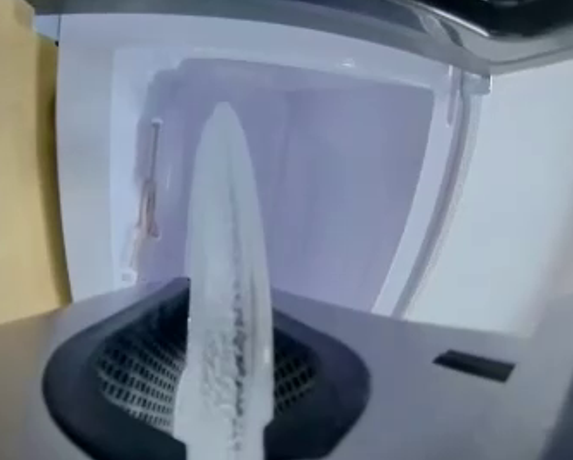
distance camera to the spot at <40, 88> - 0.08 m
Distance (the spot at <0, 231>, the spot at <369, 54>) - 0.20 m
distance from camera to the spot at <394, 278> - 0.19 m
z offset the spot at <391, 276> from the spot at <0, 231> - 0.12 m
